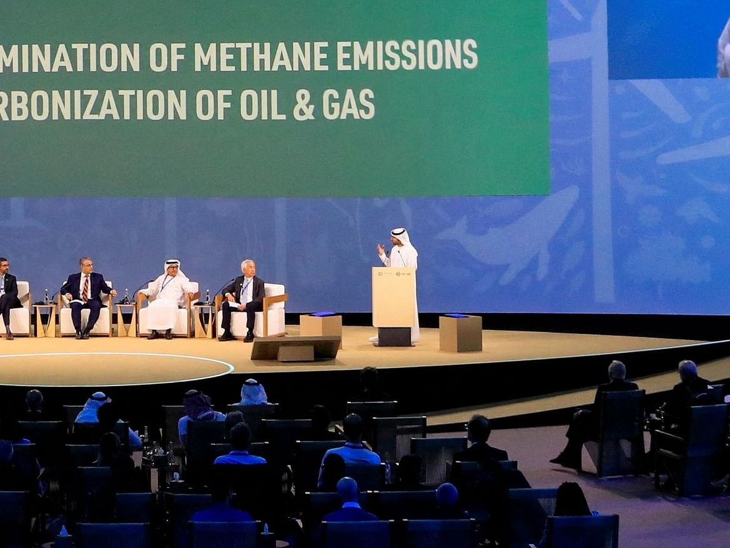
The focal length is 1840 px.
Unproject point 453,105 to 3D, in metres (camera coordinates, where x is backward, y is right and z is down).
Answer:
(-19.08, 0.89, -1.72)

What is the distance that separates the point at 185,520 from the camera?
8974mm

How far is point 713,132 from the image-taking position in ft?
63.9

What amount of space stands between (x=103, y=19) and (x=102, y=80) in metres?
0.63

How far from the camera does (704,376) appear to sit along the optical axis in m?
17.1

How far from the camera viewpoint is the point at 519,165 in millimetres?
19170

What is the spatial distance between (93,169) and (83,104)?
67 cm

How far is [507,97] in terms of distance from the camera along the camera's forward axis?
19123 mm

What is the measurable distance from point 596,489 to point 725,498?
2.85ft

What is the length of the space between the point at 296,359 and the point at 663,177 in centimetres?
503

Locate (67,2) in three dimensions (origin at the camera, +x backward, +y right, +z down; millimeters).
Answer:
(-18694, -3034, -2785)

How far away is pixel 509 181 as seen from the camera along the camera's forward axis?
19165 mm

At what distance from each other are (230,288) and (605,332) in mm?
3980

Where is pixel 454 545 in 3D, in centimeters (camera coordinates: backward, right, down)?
(-869, 40, 124)

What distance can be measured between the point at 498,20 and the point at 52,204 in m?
4.99

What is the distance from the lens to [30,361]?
53.8 ft

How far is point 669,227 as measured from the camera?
64.2 ft

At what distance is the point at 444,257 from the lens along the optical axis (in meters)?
19.6
